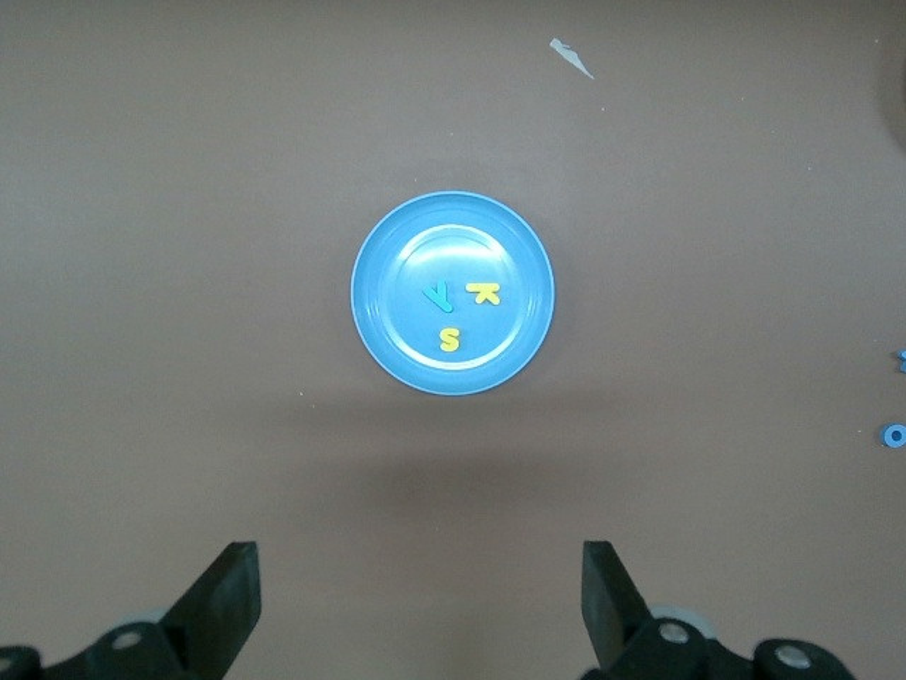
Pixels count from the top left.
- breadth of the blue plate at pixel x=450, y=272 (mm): 197
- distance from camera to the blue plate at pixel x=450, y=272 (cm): 54.6
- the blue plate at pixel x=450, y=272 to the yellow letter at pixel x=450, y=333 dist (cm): 6.1
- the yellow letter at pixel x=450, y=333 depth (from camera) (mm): 552
